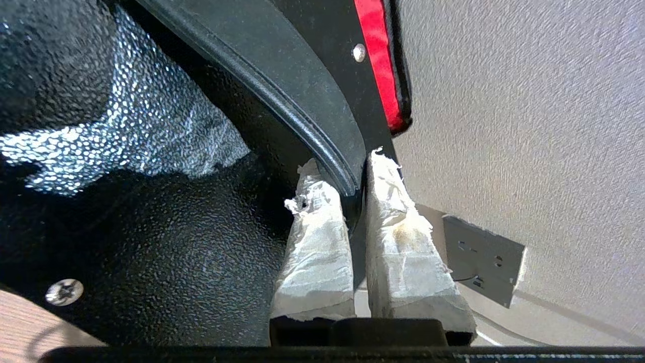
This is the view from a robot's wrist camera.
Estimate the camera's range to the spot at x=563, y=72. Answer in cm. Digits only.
20.0
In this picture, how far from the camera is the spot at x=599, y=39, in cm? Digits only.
17.7
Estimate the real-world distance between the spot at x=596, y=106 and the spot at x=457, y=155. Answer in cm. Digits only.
11.4
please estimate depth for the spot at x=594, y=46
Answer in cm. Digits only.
18.1
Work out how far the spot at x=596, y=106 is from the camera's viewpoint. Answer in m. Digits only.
0.203
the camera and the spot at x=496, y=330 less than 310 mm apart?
No.
